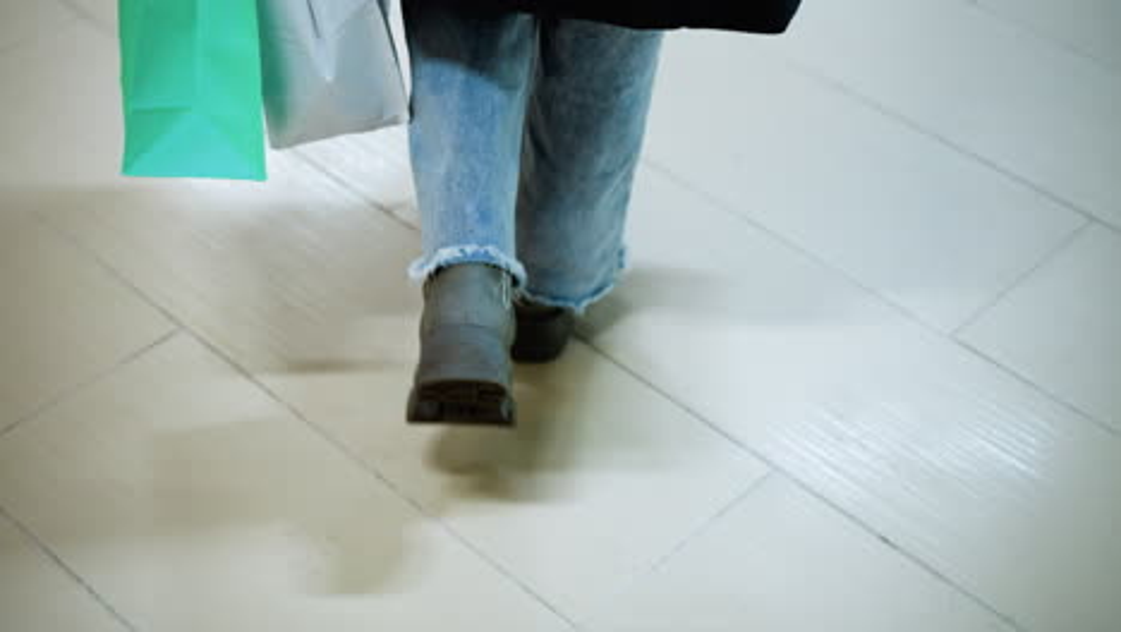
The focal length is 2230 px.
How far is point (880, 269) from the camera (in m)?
2.624
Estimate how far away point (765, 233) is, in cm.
266.0
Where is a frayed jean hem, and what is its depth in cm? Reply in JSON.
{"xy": [468, 257], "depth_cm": 209.5}
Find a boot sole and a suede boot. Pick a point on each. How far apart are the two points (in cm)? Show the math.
Boot sole: pixel (461, 403), depth ≈ 210.2 cm
Suede boot: pixel (465, 348), depth ≈ 206.7 cm
Offset across the image ≈ 5.3 cm
Depth offset = 210.2 - 206.7 = 3.5 cm
Distance = sqrt(offset across the image^2 + depth offset^2) = sqrt(5.3^2 + 3.5^2) = 6.4 cm
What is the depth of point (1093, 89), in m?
2.918
